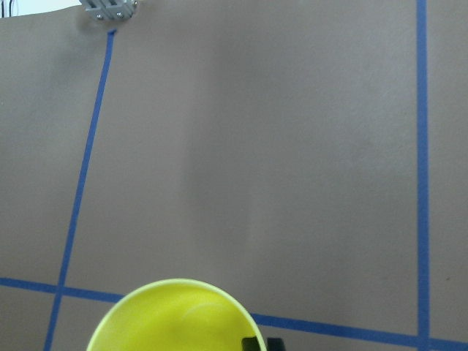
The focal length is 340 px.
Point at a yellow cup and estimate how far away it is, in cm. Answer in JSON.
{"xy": [171, 314], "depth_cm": 20.2}
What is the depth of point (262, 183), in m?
0.39
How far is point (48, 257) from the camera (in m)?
0.41
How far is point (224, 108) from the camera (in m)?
0.43
